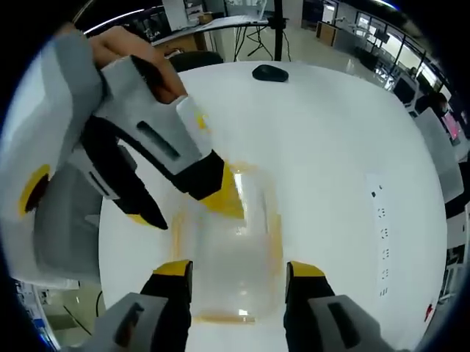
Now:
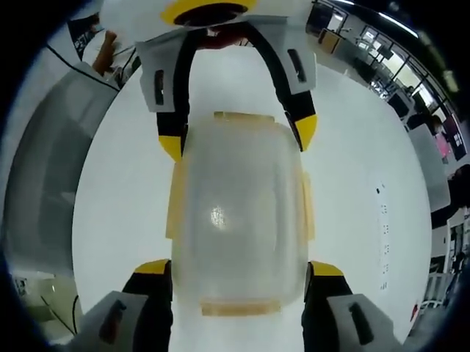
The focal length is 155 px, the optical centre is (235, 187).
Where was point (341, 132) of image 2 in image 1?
[330, 138]
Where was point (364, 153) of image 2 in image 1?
[358, 155]
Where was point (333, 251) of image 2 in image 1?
[318, 259]
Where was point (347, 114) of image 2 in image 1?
[339, 116]
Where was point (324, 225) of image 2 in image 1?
[306, 235]
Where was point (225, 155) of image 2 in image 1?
hidden
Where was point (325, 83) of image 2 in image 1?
[315, 87]
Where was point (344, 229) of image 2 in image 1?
[330, 237]
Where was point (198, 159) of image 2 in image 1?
hidden
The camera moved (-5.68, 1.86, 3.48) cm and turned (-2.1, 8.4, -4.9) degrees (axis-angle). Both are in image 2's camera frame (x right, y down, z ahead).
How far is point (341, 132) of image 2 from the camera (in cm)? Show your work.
In image 1: (330, 138)
Lens distortion: too large to triangulate
Depth by eye ≈ 25.4 cm
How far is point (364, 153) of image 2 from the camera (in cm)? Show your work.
In image 1: (358, 155)
Lens distortion: too large to triangulate
Depth by eye ≈ 24.6 cm
